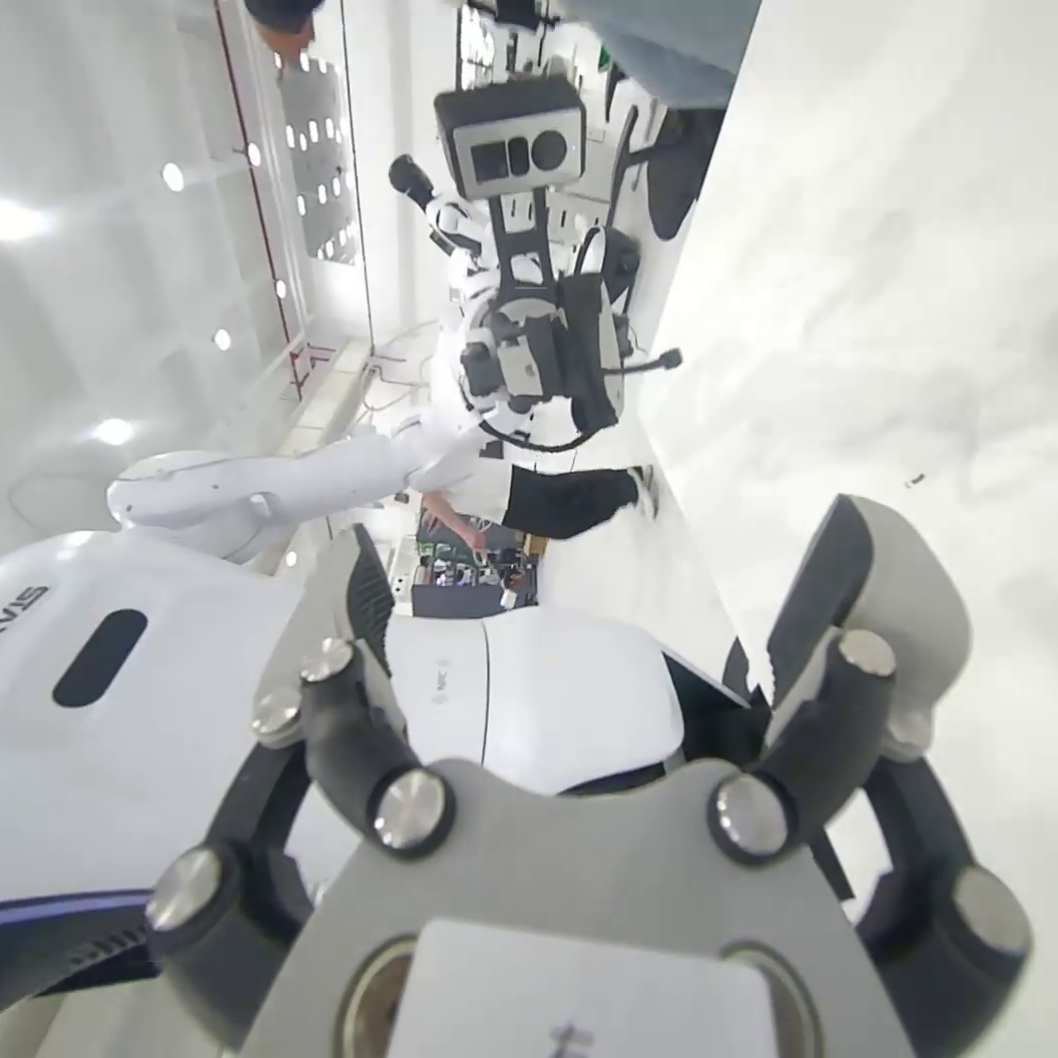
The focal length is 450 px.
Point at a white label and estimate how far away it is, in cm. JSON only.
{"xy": [482, 993], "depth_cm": 4.6}
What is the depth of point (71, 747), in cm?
26.9
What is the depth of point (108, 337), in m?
3.65
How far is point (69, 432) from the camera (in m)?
3.51
